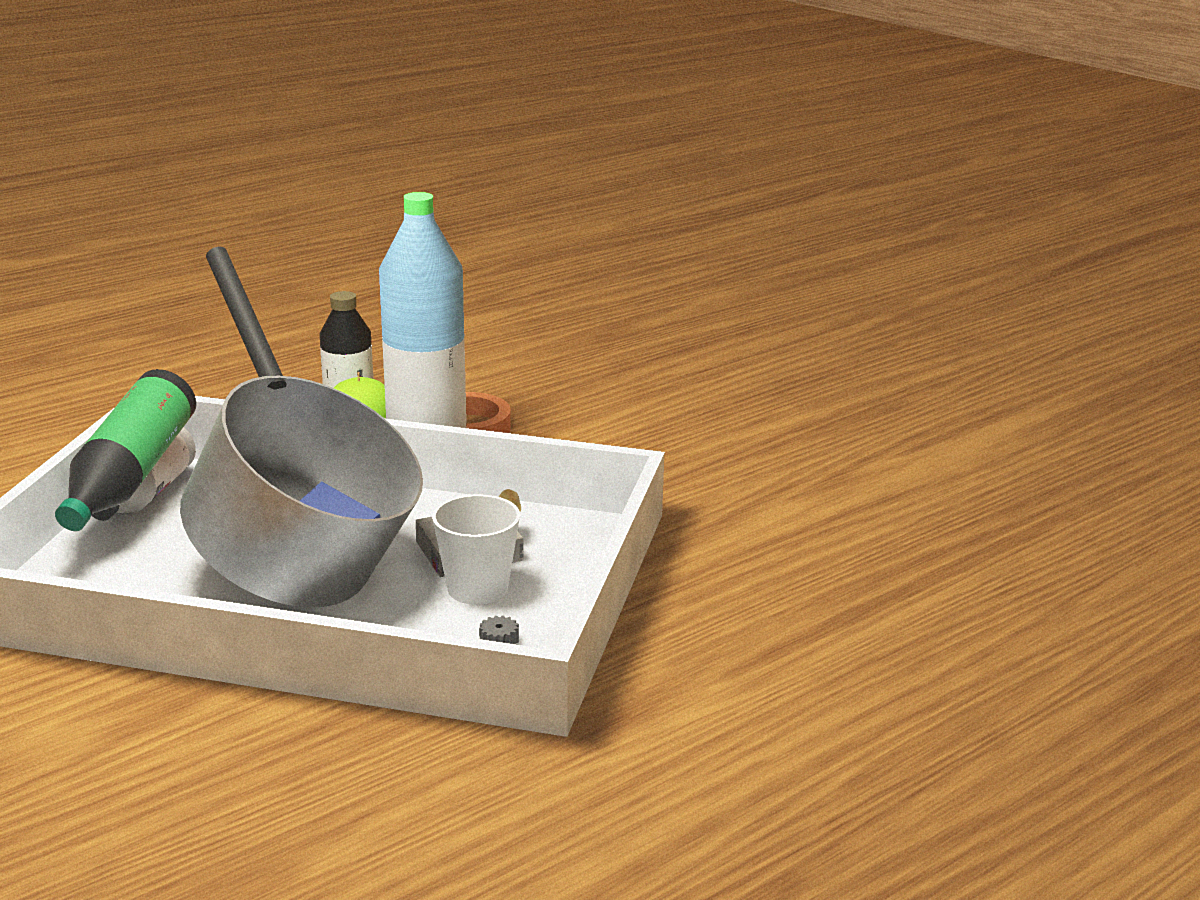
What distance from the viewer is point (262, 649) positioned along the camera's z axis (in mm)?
1336

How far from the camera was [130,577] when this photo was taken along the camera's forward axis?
151.2cm

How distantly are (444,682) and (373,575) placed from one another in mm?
247

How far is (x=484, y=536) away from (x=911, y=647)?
1.331ft

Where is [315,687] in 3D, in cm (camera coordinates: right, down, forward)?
(-24.5, 20.5, 134.0)

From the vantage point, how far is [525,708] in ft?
4.25

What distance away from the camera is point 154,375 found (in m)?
1.62

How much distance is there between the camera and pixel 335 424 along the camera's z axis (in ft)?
5.07

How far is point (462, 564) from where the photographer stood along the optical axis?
145.2cm

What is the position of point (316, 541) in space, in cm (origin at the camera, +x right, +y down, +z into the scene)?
(-25.3, 8.2, 138.6)

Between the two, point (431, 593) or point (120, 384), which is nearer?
point (431, 593)

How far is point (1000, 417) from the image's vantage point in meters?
1.89

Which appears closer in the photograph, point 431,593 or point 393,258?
point 431,593

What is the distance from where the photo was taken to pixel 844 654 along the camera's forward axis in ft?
4.65

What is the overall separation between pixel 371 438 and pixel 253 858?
0.50 m

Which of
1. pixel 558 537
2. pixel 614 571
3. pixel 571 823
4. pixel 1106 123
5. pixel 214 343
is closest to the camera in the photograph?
pixel 571 823

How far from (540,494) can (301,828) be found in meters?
0.55
